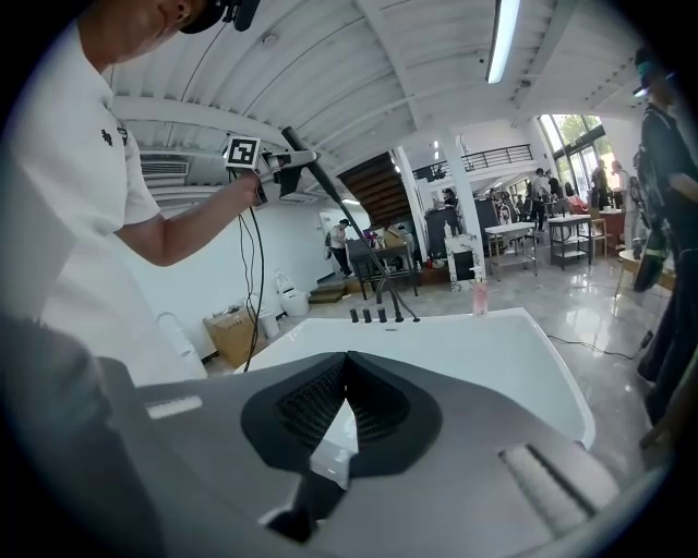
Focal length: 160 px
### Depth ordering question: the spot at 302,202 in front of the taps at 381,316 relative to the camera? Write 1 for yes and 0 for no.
0

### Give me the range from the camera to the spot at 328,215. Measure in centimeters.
roughly 520.8 cm

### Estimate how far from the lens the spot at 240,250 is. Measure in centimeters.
roughly 274.7 cm

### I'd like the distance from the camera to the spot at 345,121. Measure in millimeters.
roughly 1921 mm

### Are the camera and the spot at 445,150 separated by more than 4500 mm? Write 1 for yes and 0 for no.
0

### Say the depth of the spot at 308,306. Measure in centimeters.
roughly 325.7 cm

